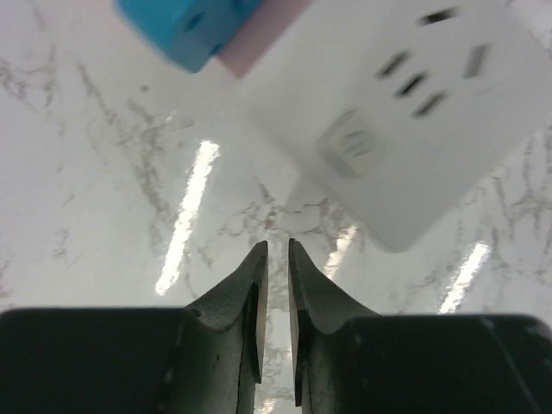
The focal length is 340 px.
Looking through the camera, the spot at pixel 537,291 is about 0.182 m away.
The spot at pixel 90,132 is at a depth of 0.168 m.
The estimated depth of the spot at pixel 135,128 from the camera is 0.167 m.
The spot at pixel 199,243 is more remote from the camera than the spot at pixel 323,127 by 0.098 m.
